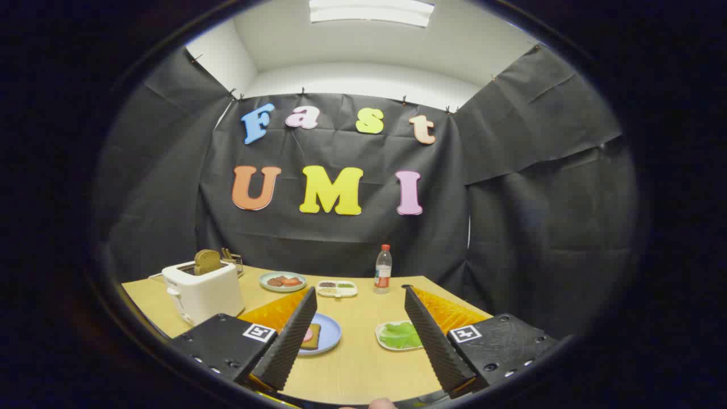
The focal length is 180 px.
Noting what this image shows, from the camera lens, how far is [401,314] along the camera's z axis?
1.530ft

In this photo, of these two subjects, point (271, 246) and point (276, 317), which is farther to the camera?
point (271, 246)

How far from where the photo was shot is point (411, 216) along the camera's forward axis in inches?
43.15

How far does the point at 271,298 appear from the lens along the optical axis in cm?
49.8

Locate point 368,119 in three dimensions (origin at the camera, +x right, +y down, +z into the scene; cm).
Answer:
(-0.4, -70.3, 111.7)

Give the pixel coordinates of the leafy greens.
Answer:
[399, 334]

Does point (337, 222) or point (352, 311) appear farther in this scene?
point (337, 222)

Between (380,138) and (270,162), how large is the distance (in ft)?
2.423

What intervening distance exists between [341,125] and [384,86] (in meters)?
0.593

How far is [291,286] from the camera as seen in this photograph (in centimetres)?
62.1

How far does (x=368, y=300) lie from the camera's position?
59.2 centimetres

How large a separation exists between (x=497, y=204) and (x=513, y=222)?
0.166 m

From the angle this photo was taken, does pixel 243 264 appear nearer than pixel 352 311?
No

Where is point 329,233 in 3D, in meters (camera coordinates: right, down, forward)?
(-0.223, 0.162, 1.014)

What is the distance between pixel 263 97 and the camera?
3.208ft

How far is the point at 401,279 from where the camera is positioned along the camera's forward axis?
86.4 cm

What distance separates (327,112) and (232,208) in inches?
37.70

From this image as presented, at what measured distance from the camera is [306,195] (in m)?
1.025
